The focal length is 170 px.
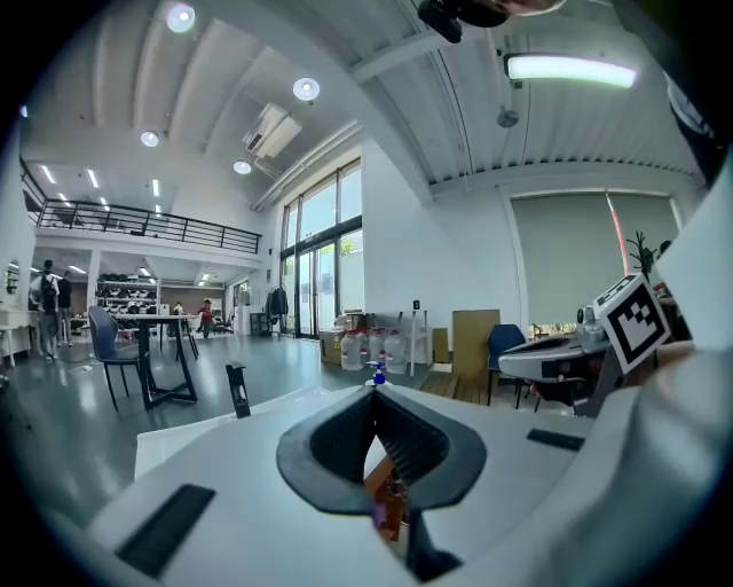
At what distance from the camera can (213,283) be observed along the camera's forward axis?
5.714m

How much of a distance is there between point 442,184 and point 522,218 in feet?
4.009

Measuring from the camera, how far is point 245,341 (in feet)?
13.035

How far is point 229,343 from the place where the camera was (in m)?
3.570

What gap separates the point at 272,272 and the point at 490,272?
5.526m

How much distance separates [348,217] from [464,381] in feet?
12.433

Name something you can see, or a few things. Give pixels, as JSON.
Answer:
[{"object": "spray bottle", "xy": [379, 373]}]

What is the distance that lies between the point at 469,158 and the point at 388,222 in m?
1.521

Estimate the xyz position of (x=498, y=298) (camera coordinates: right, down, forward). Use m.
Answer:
(1.631, 0.014, 1.890)

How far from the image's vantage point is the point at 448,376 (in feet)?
6.344

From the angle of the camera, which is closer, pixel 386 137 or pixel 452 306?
pixel 386 137

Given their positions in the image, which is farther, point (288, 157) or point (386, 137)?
point (288, 157)

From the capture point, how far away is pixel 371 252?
9.614 ft

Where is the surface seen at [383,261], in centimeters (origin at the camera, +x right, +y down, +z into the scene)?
(22.8, -58.5, 280.5)

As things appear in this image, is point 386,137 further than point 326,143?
No

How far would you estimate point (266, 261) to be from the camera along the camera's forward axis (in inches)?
206.14

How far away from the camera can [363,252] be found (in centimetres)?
302.2

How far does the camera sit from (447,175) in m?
2.055
